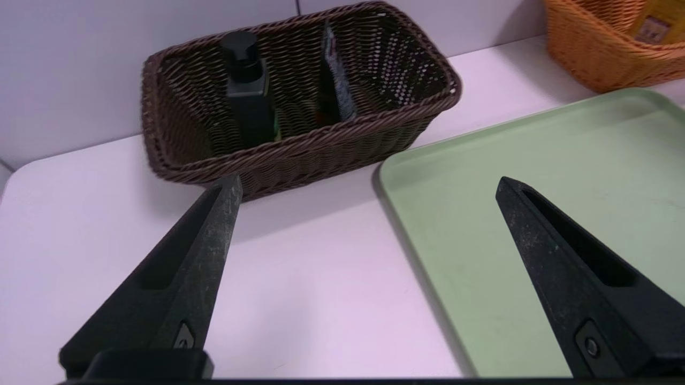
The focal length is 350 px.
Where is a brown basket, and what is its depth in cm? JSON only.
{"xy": [405, 86], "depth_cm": 40.3}
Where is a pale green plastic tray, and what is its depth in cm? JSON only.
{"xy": [595, 151], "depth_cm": 39.5}
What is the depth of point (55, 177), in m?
0.436
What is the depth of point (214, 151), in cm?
41.9
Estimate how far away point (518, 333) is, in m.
0.286
